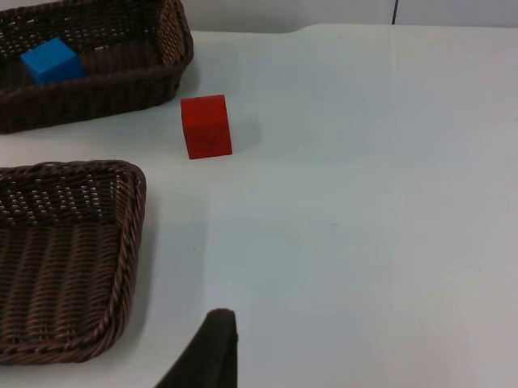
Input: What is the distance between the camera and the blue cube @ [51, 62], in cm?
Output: 57.2 cm.
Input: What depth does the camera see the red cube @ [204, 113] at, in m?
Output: 0.534 m.
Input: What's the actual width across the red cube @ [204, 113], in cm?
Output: 4.9 cm.
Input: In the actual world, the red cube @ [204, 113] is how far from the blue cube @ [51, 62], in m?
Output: 0.195 m.
